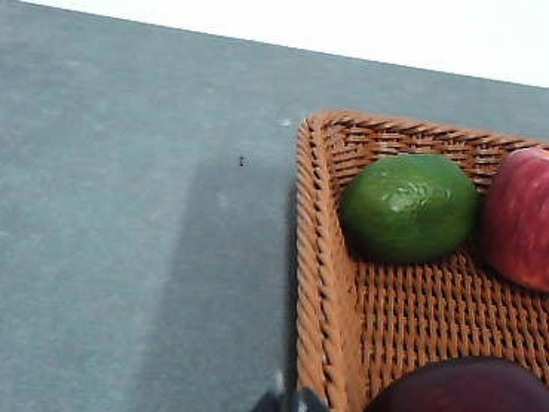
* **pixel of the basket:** <395, 323>
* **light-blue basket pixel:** Light-blue basket not visible.
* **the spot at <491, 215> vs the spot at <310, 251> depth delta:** 83 mm.
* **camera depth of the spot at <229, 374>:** 291 mm.
